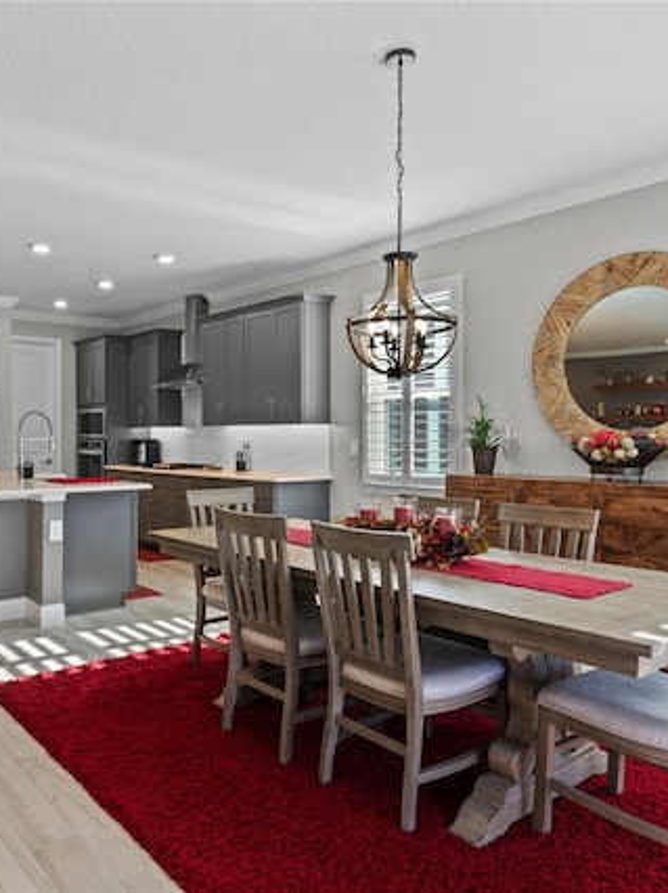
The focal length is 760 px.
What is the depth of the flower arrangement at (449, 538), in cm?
285.2
